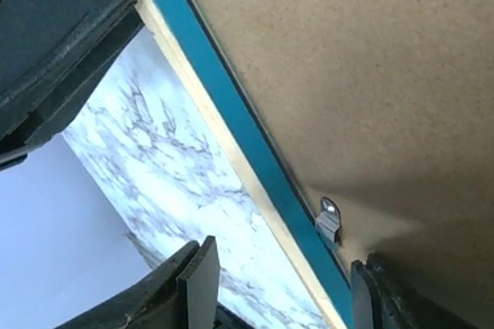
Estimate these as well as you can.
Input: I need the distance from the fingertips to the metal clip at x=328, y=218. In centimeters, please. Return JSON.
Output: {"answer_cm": 1.9}
